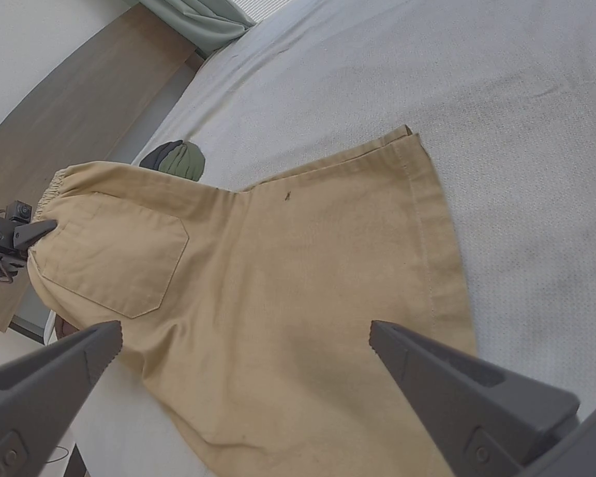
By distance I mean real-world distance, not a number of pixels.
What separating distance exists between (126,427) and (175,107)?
1008 millimetres

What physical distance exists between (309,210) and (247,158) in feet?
0.55

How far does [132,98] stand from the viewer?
33.57 inches

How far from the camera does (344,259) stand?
0.645ft

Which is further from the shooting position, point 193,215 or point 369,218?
point 193,215

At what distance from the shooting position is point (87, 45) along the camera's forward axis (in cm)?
67.7

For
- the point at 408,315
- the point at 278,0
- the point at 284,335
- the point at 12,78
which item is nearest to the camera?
the point at 408,315

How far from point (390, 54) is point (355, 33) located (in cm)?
12.7

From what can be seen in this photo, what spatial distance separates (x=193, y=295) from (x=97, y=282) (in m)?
0.10

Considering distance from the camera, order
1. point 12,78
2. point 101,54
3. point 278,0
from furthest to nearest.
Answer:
point 278,0 → point 101,54 → point 12,78

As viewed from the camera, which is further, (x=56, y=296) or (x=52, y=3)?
(x=52, y=3)

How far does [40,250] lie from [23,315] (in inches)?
29.36

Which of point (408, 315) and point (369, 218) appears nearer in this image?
point (408, 315)

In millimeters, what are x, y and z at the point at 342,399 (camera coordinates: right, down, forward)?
(28, 94, 150)

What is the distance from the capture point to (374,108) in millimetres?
255

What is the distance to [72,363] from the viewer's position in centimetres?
5.5

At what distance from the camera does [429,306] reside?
0.500 ft

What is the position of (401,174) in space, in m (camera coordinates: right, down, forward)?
(0.077, -0.045, 0.191)

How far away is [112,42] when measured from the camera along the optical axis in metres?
0.76

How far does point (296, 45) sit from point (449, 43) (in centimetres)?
35.8

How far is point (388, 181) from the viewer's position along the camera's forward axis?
19.9cm

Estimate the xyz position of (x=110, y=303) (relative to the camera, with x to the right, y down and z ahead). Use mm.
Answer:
(-178, 71, 222)

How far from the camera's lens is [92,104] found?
0.73 meters
